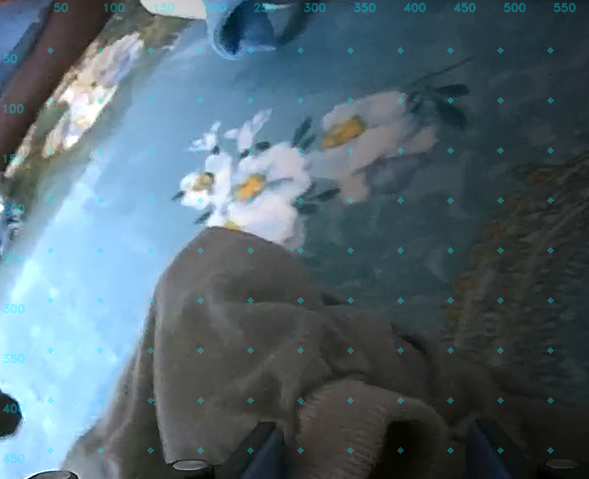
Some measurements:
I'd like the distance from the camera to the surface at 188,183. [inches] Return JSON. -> {"result_in": 18.8}
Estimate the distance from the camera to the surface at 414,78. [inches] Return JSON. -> {"result_in": 14.2}
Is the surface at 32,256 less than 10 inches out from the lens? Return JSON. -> {"result": false}
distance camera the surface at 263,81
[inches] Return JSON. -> {"result_in": 19.1}
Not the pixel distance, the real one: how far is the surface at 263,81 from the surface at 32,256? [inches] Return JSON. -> {"result_in": 12.9}
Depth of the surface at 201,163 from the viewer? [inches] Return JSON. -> {"result_in": 19.1}
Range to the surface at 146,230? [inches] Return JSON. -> {"result_in": 19.1}
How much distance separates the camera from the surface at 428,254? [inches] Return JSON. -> {"result_in": 11.2}
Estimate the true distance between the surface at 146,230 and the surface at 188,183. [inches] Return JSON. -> {"result_in": 2.0}
